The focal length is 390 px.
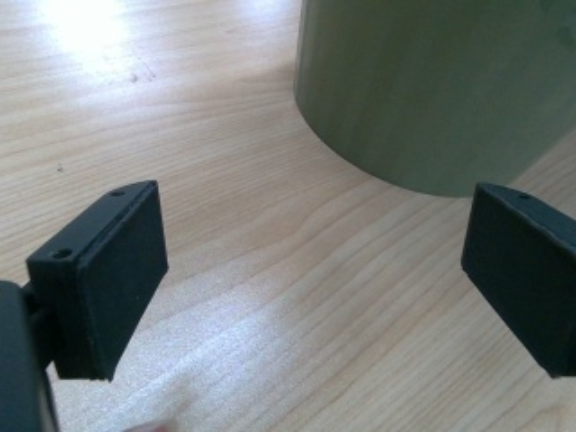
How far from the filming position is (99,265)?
0.07 metres

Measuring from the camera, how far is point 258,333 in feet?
0.51

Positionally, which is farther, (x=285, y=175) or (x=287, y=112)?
(x=287, y=112)

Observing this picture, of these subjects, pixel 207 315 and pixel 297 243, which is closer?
pixel 207 315

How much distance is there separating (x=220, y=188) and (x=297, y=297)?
6.8 cm

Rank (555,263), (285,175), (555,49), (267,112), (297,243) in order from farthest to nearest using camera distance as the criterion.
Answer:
(267,112)
(285,175)
(297,243)
(555,49)
(555,263)

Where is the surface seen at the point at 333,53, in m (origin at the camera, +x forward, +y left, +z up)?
(0.188, -0.022, 0.079)

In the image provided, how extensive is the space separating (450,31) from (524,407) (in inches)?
5.88

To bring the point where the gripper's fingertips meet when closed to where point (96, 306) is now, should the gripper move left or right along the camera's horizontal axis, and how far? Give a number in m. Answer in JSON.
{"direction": "left", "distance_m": 0.041}

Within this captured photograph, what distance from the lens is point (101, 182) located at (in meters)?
0.19

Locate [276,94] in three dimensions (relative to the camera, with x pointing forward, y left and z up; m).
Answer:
(0.248, 0.007, 0.077)

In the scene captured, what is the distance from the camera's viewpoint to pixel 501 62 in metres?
0.15

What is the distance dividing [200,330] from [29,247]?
0.259ft

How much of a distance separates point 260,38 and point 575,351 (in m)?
0.27

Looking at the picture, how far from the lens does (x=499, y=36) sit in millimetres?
140

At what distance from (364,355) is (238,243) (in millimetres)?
72

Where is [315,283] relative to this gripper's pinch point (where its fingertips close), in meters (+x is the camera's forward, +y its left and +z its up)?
(0.064, -0.006, -0.034)

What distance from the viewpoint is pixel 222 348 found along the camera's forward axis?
0.15 meters

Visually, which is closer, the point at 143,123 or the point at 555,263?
the point at 555,263

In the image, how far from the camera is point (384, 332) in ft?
0.54

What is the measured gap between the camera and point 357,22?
0.17 metres

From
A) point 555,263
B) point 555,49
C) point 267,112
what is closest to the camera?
point 555,263

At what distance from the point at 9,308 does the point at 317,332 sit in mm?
116

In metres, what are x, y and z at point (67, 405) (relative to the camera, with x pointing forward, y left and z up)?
(0.130, 0.073, -0.063)

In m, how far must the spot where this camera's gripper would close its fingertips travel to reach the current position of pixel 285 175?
0.10

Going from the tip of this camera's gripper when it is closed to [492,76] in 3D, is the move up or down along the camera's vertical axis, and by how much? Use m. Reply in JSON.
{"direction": "up", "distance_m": 0.051}

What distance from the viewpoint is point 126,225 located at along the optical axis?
0.08m
